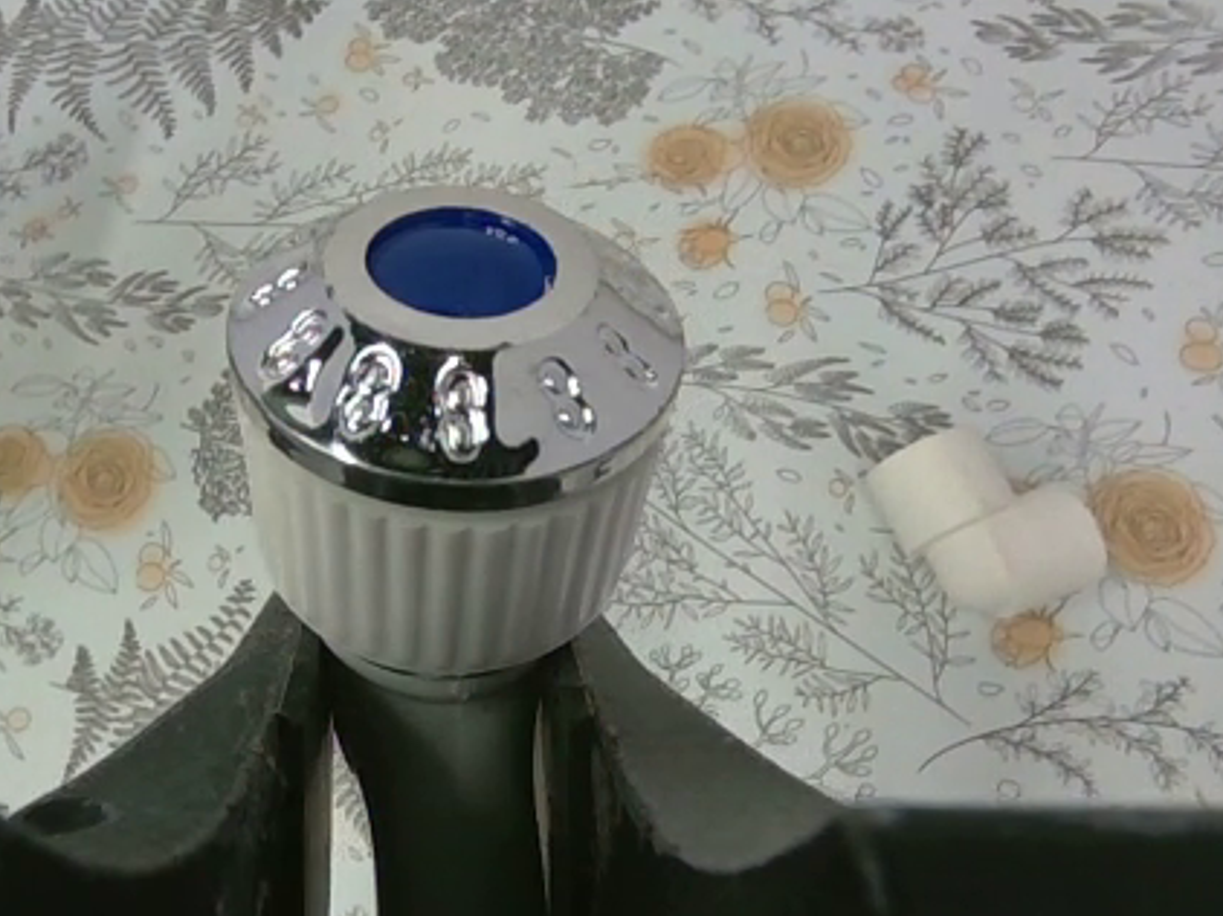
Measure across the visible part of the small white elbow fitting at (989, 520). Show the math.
Physical span ≈ 5.9 cm
Opposite edges: (937, 435), (1042, 605)
Span in the image = √((1042 - 937)² + (605 - 435)²) = 200 px
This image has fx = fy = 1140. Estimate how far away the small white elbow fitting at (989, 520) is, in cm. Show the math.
Depth = focal length × physical span / span in the image = 1140 × 5.9 / 200 = 33.6 cm
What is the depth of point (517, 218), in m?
0.097
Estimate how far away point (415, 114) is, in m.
0.456
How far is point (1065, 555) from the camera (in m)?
0.335
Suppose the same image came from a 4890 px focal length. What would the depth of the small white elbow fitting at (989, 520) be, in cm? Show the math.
Depth = focal length × physical span / span in the image = 4890 × 5.9 / 200 = 144.3 cm
